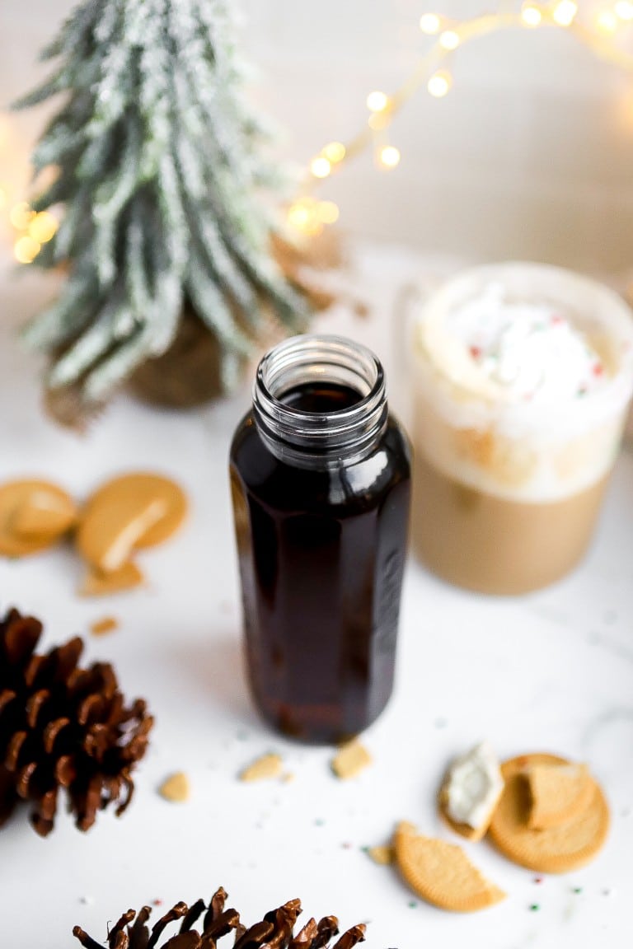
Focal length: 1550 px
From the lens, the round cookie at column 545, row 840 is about 22 inches away.
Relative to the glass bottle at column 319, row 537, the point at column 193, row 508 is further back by 6 inches.
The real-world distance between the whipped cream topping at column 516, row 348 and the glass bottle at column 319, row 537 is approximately 5 inches.
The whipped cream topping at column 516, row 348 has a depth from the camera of 23 inches.
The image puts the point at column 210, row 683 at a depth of 24 inches.
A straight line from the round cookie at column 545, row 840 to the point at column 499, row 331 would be 8 inches long.
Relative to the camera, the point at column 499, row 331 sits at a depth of 24 inches.
